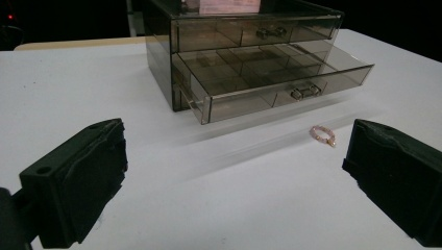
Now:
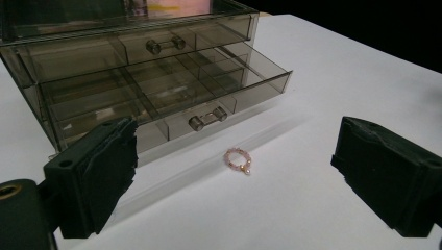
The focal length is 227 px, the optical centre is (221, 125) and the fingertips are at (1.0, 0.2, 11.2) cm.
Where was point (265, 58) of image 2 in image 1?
[345, 53]
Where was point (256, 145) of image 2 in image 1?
[337, 127]
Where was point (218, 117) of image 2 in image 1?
[313, 93]
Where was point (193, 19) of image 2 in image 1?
[294, 14]
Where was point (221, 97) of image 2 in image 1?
[315, 77]
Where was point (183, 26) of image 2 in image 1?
[287, 18]
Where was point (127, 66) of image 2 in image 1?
[239, 47]
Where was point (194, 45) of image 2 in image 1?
[289, 37]
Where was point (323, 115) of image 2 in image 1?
[396, 111]
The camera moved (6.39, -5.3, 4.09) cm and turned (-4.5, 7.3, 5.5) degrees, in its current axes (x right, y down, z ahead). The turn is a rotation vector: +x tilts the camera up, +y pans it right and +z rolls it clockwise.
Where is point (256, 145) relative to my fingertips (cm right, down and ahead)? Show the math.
Same point in image 1: (337, 127)
Lens distortion: small
With the camera's turn undone = (337, 127) rotated by (4.5, -7.3, -5.5) degrees = (302, 100)
Disparity in x = 302 - 256 = 46 px
Pixels from centre = 302 - 221 = 81 px
Depth = (focal length * move right - pixels from centre * move ahead) / disparity = (227 * 6.39 - 81 * 4.09) / 46 = (1450.53 - 331.29) / 46 = 1119.24 / 46 = 24.3 cm
Right of the camera = (x - centre x) * depth / focal length = (256 - 221) * 24.3 / 227 = 3.7 cm
Down from the camera = (y - centre y) * depth / focal length = (145 - 125) * 24.3 / 227 = 2.1 cm
From the fingertips = (right, down, depth) - fingertips = (3.7, 2.1, 24.3) - (1.0, 0.2, 11.2) = (2.7, 1.9, 13.1) cm
Between the fingers? no
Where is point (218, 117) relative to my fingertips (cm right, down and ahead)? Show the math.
Same point in image 1: (313, 93)
Lens distortion: small
With the camera's turn undone = (313, 93) rotated by (4.5, -7.3, -5.5) degrees = (278, 69)
Disparity in x = 278 - 218 = 60 px
Pixels from centre = 278 - 221 = 57 px
Depth = (focal length * move right - pixels from centre * move ahead) / disparity = (227 * 6.39 - 57 * 4.09) / 60 = (1450.53 - 233.13) / 60 = 1217.4 / 60 = 20.3 cm
Right of the camera = (x - centre x) * depth / focal length = (218 - 221) * 20.3 / 227 = -0.3 cm
Down from the camera = (y - centre y) * depth / focal length = (117 - 125) * 20.3 / 227 = -0.7 cm
From the fingertips = (right, down, depth) - fingertips = (-0.3, -0.7, 20.3) - (1.0, 0.2, 11.2) = (-1.3, -0.9, 9.1) cm
Between the fingers? no
